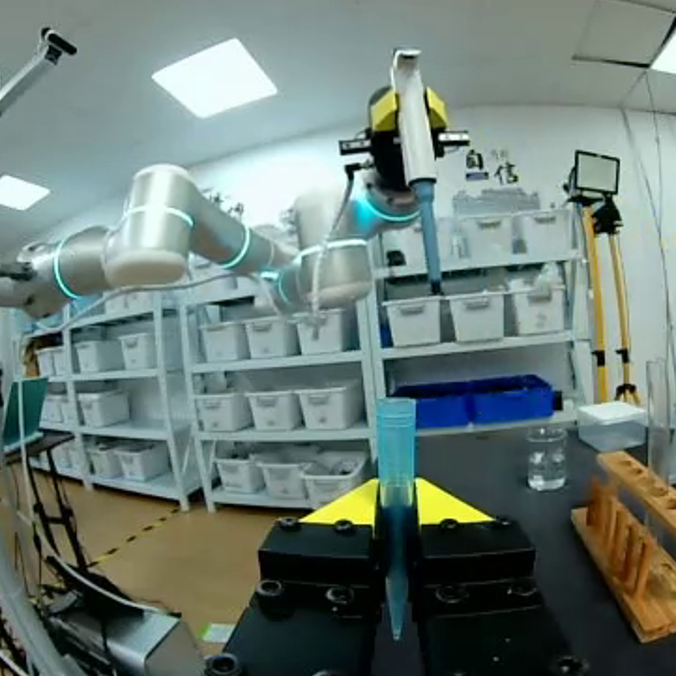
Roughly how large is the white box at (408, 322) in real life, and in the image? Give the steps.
Real span: about 24.4 cm
Edge pixels: (390, 324), (438, 319)
Span in pixels = sqrt((438 - 390)^2 + (324 - 319)^2) = 48 px
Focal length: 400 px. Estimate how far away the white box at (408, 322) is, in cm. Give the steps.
Distance from the camera = focal length * real span / span in pixels = 400 * 24.4 / 48 = 203.3 cm
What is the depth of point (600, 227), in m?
2.025
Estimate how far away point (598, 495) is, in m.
0.354
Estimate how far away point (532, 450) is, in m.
0.552
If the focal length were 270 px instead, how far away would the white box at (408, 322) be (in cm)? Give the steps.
Distance from the camera = focal length * real span / span in pixels = 270 * 24.4 / 48 = 137.2 cm
